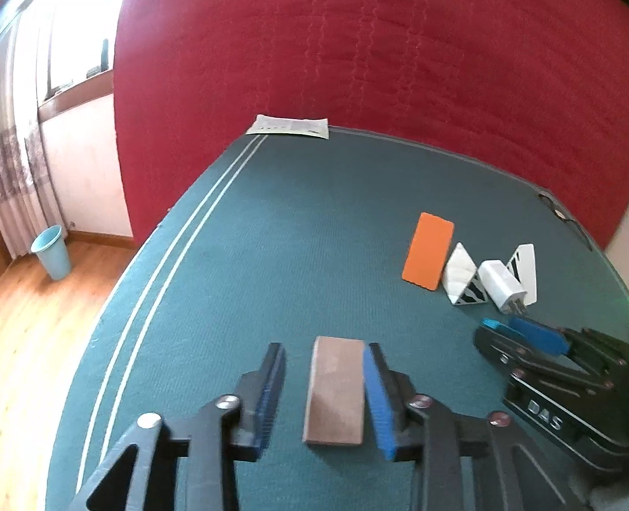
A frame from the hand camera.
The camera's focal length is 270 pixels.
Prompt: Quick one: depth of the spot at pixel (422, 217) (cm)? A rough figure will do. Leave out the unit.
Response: 21

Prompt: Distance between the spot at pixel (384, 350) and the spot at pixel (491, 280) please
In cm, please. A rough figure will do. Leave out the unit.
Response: 12

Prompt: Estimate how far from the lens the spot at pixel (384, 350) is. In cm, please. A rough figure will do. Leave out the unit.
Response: 16

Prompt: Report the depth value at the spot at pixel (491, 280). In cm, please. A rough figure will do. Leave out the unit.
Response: 19

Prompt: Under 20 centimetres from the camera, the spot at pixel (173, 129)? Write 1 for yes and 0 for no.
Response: 0

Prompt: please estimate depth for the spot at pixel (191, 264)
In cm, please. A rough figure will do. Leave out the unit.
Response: 20

